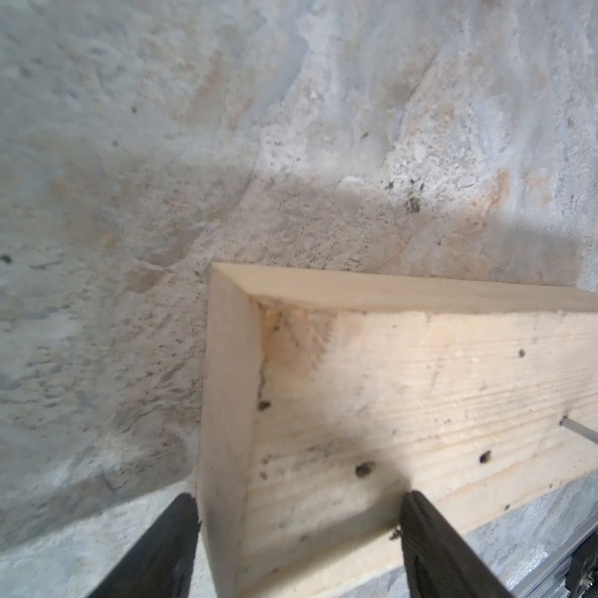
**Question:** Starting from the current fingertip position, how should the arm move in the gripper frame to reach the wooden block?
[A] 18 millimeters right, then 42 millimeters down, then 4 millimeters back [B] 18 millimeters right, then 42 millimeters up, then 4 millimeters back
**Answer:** [B] 18 millimeters right, then 42 millimeters up, then 4 millimeters back

